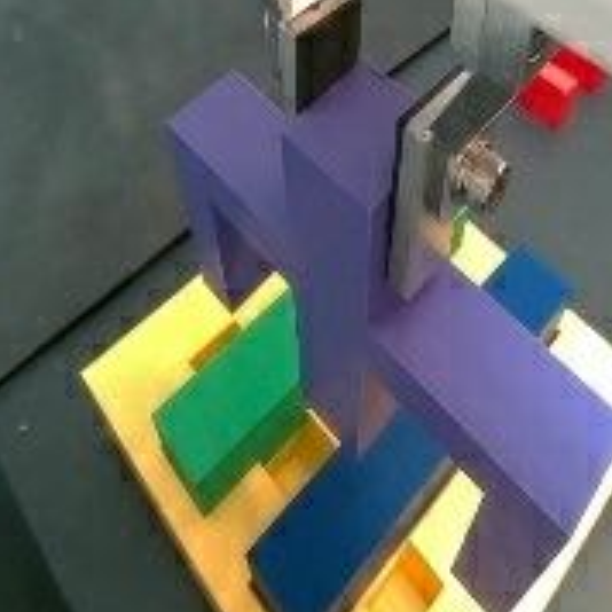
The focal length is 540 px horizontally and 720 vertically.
Camera distance of pixel (39,252)?
369 mm

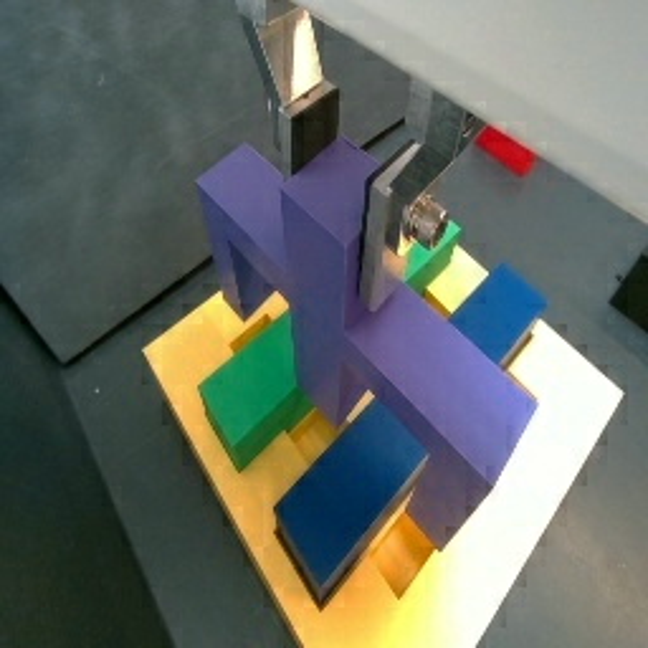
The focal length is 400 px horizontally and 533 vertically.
Camera distance of pixel (21,97)?
300 mm

